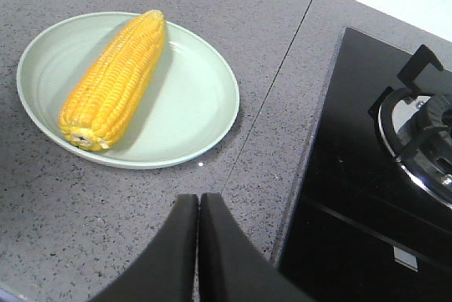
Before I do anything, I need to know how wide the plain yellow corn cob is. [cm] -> 4.8
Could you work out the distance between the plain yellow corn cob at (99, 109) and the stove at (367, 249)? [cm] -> 23.7
